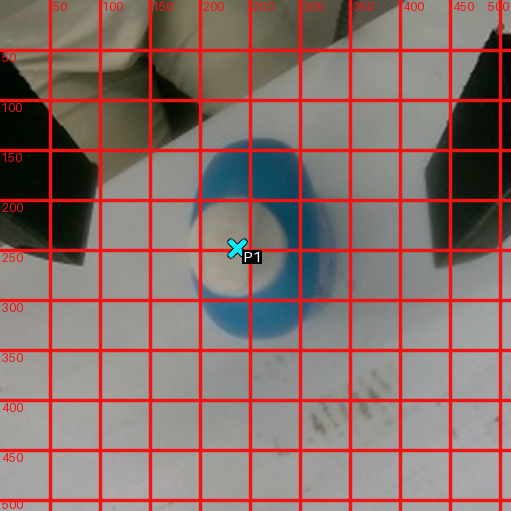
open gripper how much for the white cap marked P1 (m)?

0.032

